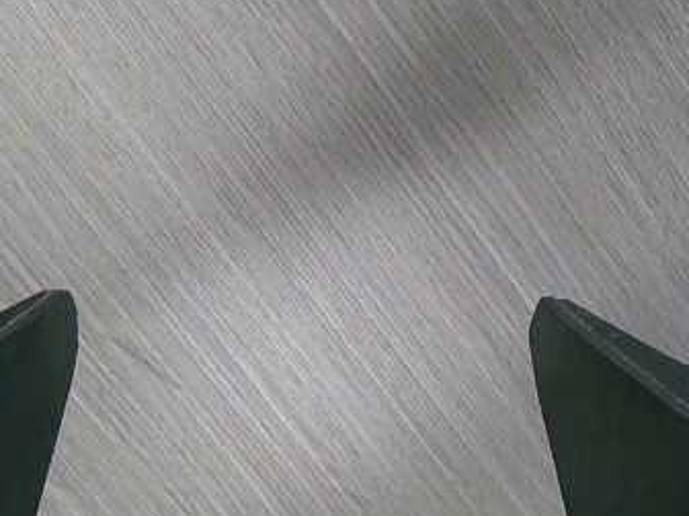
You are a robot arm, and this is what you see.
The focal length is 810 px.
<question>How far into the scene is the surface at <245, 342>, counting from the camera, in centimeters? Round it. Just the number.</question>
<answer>31</answer>
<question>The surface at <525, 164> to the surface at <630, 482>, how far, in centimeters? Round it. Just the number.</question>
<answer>20</answer>
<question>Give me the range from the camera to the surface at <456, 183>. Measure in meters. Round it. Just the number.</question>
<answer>0.30</answer>
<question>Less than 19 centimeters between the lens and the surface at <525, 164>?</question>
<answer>no</answer>
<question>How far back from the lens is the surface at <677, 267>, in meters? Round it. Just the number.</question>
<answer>0.30</answer>
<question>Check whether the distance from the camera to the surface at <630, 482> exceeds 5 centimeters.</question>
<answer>yes</answer>
